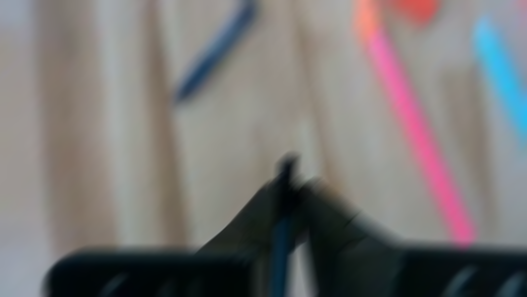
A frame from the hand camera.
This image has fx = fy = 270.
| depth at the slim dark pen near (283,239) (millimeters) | 99 |
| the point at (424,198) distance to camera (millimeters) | 177 |
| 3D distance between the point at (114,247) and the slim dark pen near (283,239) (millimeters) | 126 |
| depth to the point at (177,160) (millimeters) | 174 |
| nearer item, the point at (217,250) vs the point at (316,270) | point at (217,250) |
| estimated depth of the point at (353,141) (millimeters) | 180 |
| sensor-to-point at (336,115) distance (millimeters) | 181 |
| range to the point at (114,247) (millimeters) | 166 |
